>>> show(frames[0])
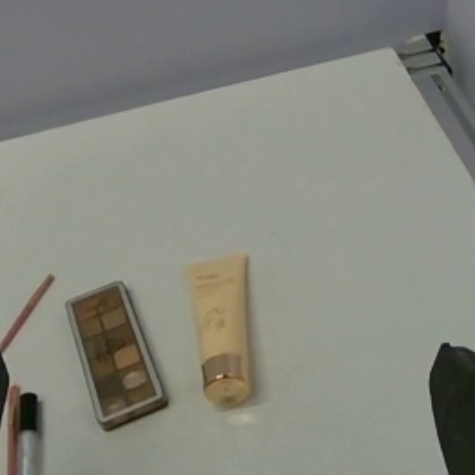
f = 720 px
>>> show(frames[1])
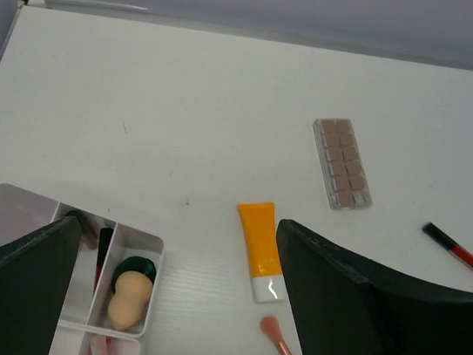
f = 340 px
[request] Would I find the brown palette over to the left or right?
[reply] right
